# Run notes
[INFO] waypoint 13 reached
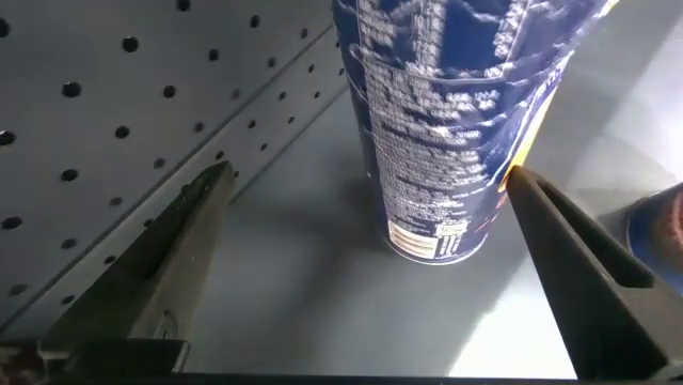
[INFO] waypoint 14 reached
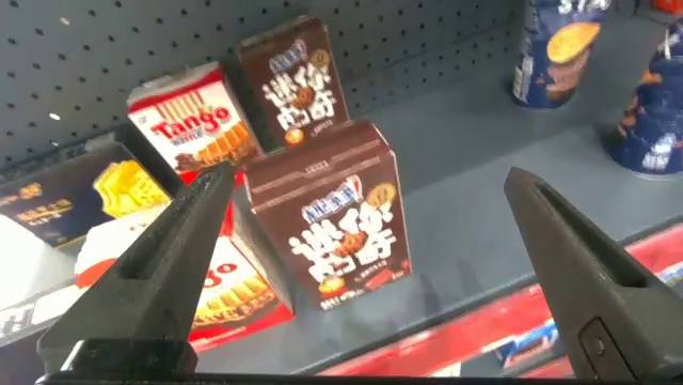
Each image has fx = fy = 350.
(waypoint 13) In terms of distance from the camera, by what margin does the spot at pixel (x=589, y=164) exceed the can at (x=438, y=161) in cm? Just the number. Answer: 11.7
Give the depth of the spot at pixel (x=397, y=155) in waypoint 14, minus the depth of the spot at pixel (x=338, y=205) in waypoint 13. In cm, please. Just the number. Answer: 20.7
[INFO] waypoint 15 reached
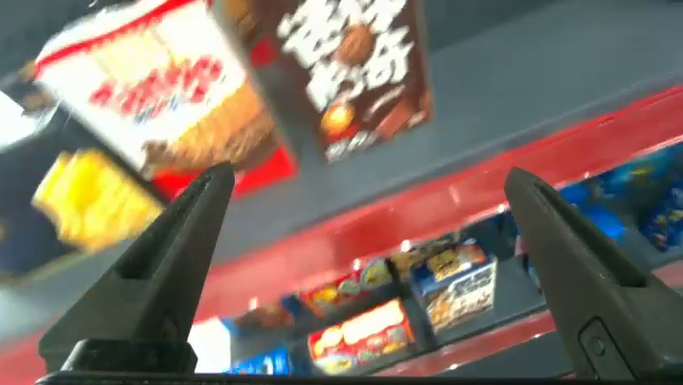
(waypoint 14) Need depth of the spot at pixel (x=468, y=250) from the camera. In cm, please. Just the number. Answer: 33.1
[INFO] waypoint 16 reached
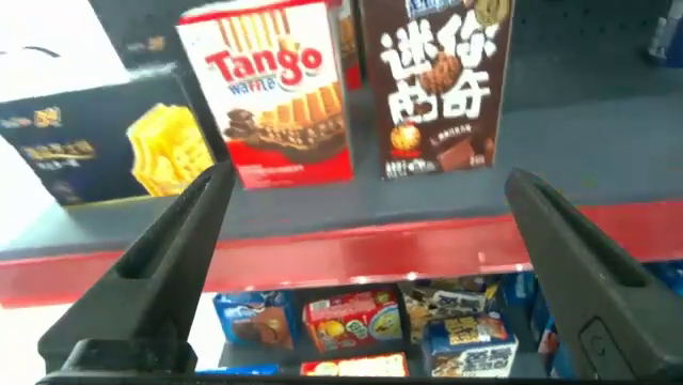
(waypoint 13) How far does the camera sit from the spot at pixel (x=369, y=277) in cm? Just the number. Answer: 20.5
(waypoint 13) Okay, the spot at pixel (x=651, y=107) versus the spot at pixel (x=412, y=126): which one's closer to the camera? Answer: spot at pixel (x=412, y=126)
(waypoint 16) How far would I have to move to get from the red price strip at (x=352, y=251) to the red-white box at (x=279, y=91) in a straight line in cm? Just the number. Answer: 12.8
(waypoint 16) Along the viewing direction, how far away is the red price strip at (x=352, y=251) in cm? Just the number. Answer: 26.2
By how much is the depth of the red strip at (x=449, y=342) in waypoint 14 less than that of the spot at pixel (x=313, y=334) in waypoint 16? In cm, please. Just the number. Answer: 31.7
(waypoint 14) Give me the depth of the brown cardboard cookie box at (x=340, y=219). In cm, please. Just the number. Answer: 23.5
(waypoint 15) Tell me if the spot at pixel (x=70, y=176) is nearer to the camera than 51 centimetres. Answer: Yes
